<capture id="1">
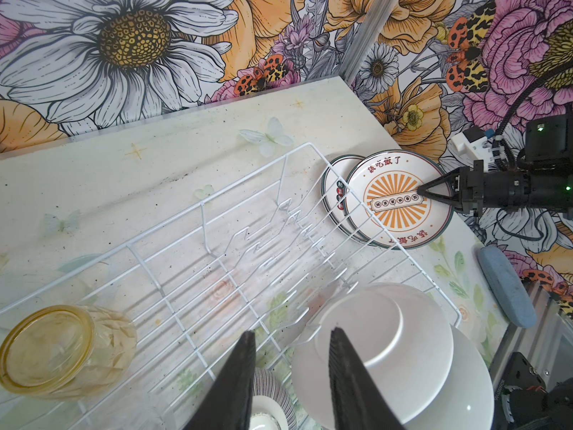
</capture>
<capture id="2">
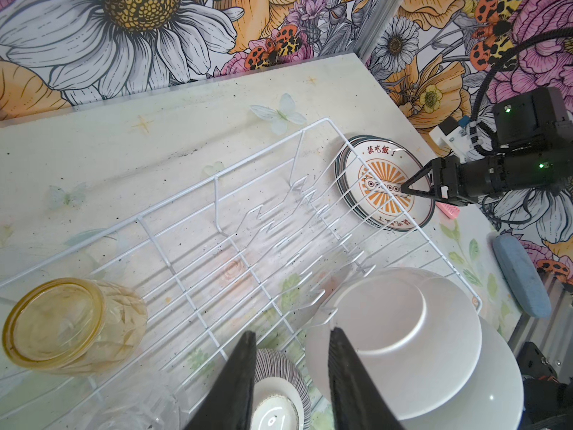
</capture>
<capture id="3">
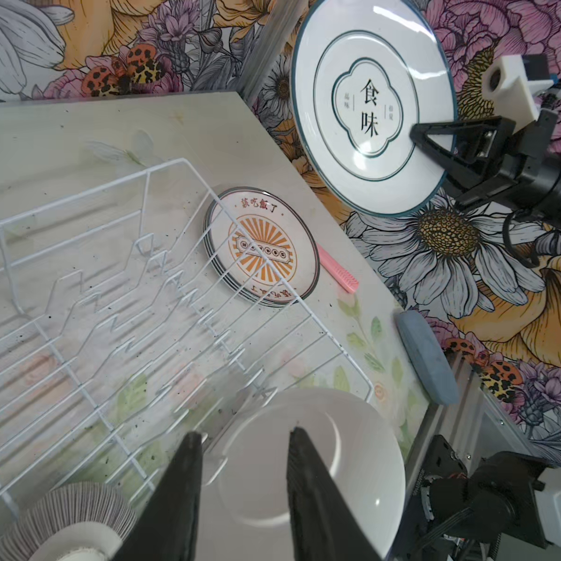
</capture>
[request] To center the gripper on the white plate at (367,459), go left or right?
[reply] right
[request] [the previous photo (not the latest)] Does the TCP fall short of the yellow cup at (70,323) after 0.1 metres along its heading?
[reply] no
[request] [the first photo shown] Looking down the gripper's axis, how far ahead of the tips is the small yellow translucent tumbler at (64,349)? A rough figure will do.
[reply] about 0.07 metres
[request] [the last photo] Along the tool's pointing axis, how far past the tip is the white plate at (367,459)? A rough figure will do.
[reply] about 0.09 metres
